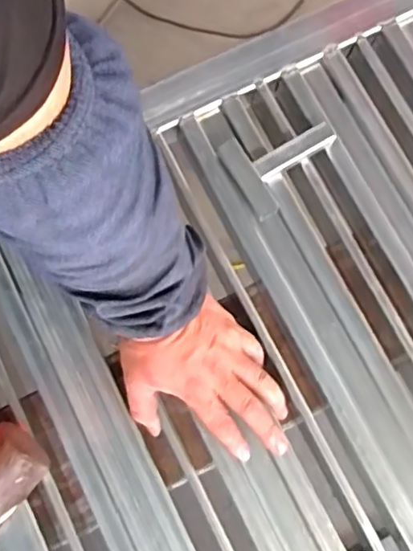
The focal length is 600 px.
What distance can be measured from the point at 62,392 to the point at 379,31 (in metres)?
0.505

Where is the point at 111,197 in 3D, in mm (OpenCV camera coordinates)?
(-51, -42, 321)

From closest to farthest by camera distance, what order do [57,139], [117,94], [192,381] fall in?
[57,139] → [117,94] → [192,381]

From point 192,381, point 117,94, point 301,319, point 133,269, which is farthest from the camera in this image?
point 301,319

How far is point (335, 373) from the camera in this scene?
0.582 metres

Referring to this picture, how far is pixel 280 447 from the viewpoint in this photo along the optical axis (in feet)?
1.807

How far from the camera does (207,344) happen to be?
0.538 meters

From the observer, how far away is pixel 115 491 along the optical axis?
55.5cm

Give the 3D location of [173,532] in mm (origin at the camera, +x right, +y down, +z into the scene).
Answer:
(-31, 236, 550)

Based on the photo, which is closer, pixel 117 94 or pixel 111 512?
pixel 117 94

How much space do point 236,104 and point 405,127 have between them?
182 mm

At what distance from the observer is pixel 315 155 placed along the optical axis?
0.633 metres

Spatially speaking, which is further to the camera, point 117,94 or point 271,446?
point 271,446

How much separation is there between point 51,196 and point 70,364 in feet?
1.033

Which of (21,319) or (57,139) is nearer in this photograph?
(57,139)

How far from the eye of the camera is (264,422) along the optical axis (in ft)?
1.797

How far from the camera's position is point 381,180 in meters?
0.638

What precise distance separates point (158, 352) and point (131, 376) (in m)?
0.036

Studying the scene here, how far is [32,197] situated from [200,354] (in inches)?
10.86

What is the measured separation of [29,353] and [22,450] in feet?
0.343

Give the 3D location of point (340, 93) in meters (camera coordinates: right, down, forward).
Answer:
(0.143, -0.196, 0.656)

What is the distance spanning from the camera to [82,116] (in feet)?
0.914

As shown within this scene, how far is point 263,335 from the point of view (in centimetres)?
58.3
